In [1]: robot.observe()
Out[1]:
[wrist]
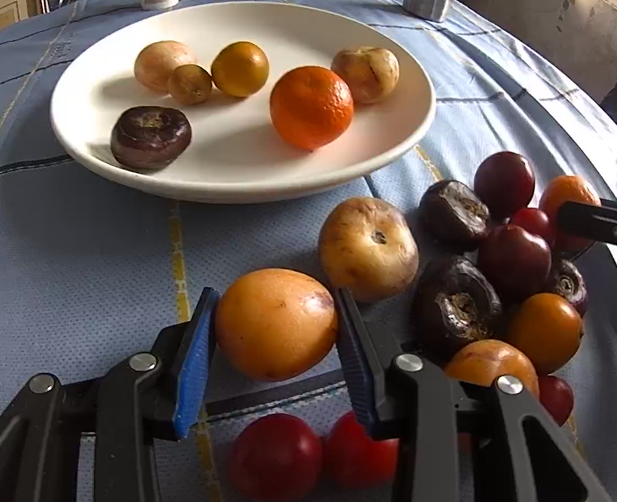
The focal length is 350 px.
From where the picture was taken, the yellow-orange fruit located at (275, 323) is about ten centimetres away.
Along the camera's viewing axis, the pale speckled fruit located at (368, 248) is thirteen centimetres out.
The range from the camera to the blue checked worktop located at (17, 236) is fourteen centimetres.
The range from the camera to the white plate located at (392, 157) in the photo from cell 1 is fifteen centimetres.
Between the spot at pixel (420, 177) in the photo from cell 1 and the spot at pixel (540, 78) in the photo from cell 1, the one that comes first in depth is the spot at pixel (420, 177) in the photo from cell 1.
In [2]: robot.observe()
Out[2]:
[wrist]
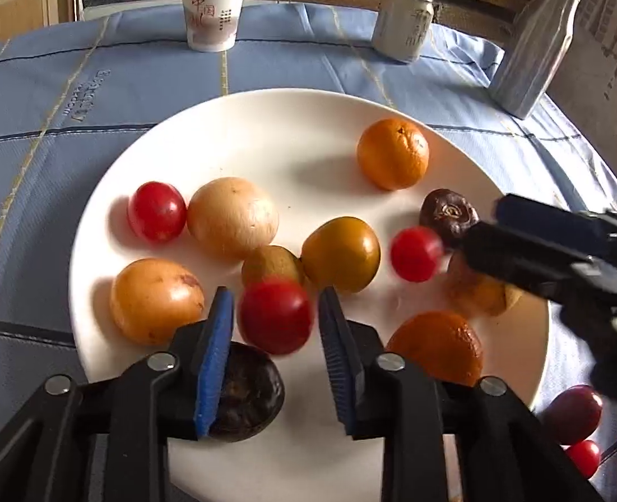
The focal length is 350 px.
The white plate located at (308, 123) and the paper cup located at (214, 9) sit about seventeen centimetres from each other.
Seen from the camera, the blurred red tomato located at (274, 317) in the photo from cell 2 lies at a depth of twelve centimetres.
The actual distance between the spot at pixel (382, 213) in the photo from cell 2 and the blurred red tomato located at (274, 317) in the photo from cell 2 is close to twelve centimetres.
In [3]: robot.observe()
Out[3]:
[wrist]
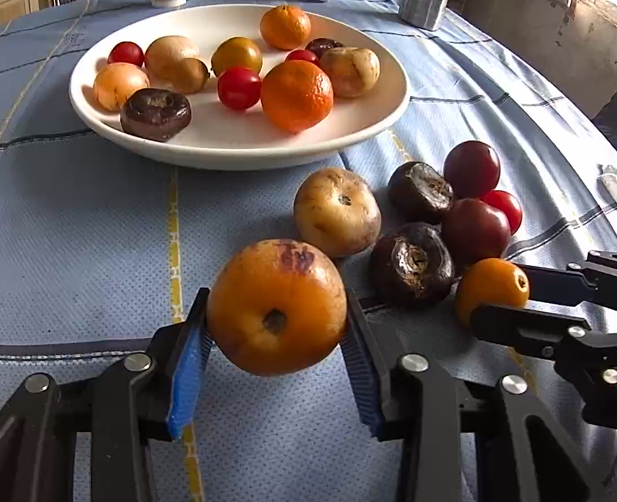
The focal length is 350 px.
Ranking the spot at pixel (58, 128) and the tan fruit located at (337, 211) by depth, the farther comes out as the spot at pixel (58, 128).
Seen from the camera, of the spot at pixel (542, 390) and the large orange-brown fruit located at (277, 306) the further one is the spot at pixel (542, 390).
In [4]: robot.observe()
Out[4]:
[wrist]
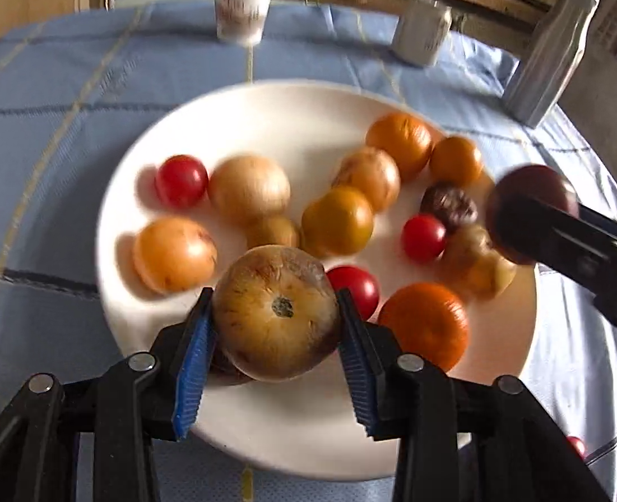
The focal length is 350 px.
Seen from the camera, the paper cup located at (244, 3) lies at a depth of twenty-eight centimetres.
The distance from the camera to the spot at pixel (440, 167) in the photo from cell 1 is twenty-one centimetres.
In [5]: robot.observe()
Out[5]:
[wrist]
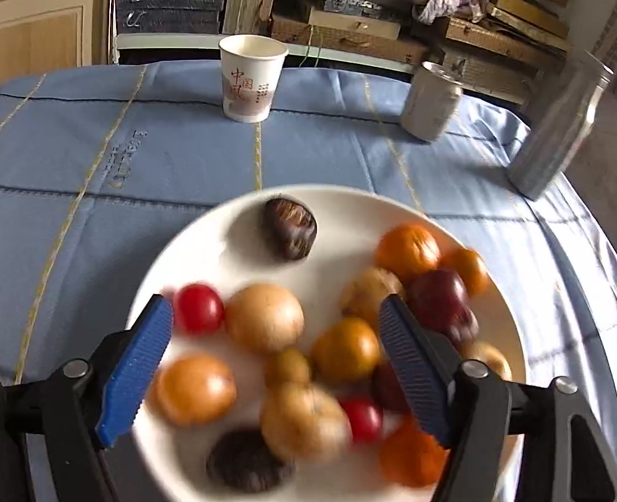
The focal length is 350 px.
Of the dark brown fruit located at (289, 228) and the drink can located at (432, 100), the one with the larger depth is the drink can.
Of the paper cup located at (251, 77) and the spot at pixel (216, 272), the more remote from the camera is the paper cup located at (251, 77).
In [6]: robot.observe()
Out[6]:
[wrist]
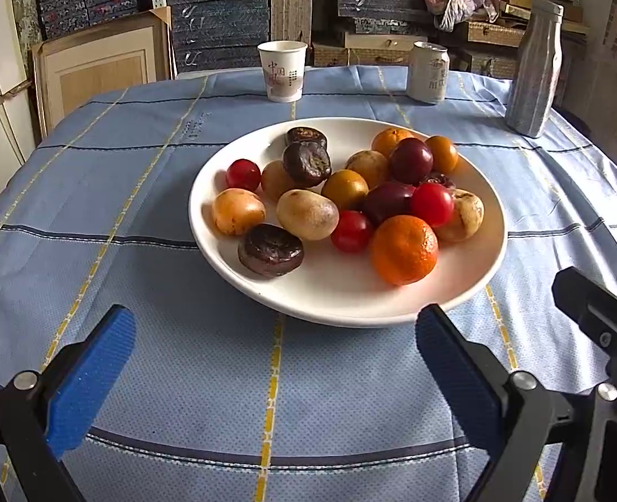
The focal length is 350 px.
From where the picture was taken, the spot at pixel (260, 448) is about sixteen centimetres away.
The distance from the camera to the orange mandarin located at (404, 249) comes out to twenty-one centimetres.
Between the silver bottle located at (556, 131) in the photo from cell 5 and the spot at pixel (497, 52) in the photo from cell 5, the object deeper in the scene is the spot at pixel (497, 52) in the photo from cell 5.
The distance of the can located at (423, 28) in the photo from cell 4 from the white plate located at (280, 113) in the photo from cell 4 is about twenty-five centimetres.
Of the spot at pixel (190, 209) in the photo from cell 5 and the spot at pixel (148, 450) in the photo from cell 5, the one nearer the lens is the spot at pixel (148, 450) in the photo from cell 5.
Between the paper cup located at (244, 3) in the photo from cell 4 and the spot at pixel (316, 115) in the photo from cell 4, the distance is seventeen centimetres.
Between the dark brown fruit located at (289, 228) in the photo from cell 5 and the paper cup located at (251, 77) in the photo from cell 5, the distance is eighteen centimetres.
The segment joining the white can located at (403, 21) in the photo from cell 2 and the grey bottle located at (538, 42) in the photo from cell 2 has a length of seventeen centimetres.
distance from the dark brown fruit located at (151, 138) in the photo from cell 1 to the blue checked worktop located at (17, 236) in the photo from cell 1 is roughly ten centimetres
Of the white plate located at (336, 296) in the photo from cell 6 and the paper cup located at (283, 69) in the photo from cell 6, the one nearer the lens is the white plate.
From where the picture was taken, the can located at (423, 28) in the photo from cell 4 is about thirty-three centimetres away.
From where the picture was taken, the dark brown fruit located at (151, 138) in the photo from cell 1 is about fifteen centimetres away.
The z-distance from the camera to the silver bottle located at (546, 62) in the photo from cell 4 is thirty centimetres.
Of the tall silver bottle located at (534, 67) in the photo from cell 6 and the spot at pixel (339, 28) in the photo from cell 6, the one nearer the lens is the tall silver bottle located at (534, 67) in the photo from cell 6.
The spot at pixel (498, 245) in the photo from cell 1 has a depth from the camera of fourteen centimetres.
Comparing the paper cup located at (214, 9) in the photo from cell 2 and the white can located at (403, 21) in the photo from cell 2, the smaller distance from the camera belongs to the paper cup.
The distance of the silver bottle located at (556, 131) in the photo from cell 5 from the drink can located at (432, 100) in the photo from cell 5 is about seventeen centimetres.
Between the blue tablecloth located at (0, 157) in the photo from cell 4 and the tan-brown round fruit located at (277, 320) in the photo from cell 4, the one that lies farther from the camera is the blue tablecloth.
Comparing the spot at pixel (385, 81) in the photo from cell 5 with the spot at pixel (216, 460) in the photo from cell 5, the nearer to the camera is the spot at pixel (216, 460) in the photo from cell 5.
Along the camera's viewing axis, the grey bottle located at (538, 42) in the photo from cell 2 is twenty-eight centimetres out.
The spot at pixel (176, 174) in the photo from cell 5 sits twenty-eight centimetres from the camera.
